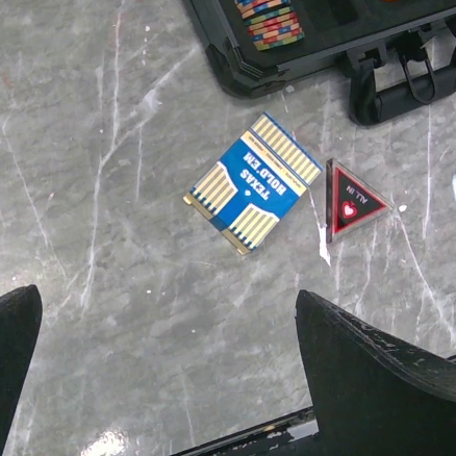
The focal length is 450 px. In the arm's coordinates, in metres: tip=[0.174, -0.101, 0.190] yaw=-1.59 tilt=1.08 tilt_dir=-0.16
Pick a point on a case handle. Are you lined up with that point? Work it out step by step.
Case handle: pixel (377, 106)
Where the gripper would land if it went straight down: (113, 312)
Error right in the picture ≈ 0.209 m
Error up in the picture ≈ 0.173 m
Picture right, in the arm's axes = (cos(yaw), sin(yaw)) = (cos(-1.59), sin(-1.59)) = (-0.019, -1.000)
Picture up, in the arm's axes = (-sin(yaw), cos(yaw)) = (1.000, -0.019)
Move = error right × picture right + error up × picture up = 0.209 × (-0.019, -1.000) + 0.173 × (1.000, -0.019) = (0.169, -0.212) m
Goal = tip + move = (0.174, -0.101) + (0.169, -0.212) = (0.343, -0.313) m
Distance to move = √(0.169² + (-0.212)²) = 0.271 m
Lined up (within 0.02 m)? 0.271 ≥ 0.02, so no
